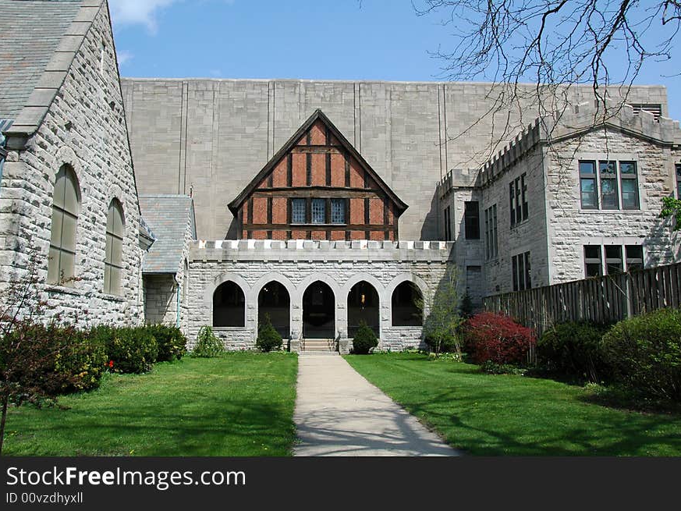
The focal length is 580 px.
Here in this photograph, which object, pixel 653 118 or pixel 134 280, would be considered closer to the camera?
pixel 134 280

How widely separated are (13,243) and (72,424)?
425cm

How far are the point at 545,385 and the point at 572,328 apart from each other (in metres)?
2.20

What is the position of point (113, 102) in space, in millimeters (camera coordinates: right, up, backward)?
(-6248, 4209, -16051)

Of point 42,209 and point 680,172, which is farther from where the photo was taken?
point 680,172

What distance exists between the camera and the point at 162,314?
23974 mm

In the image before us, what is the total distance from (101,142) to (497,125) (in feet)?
92.1

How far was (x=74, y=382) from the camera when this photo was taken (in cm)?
685

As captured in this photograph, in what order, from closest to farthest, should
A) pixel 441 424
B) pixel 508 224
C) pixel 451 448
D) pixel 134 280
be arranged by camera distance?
pixel 451 448 → pixel 441 424 → pixel 134 280 → pixel 508 224

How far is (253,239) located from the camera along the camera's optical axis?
3122cm

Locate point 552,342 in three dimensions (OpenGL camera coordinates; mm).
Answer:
(5524, -2253, -15176)

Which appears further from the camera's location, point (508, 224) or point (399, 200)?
point (399, 200)

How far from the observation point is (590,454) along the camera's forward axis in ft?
20.2

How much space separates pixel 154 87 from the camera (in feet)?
127

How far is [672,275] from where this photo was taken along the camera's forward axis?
12.4m

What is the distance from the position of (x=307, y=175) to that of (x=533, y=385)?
2086 centimetres

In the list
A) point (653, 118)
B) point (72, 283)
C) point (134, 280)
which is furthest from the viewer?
point (653, 118)

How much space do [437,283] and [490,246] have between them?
328 cm

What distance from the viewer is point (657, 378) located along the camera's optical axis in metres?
9.72

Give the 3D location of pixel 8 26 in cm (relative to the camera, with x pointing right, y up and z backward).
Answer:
(-799, 552, -1403)

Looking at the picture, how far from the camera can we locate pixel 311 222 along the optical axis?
3170 cm

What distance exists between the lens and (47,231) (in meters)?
11.7

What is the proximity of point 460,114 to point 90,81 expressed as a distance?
2924 centimetres
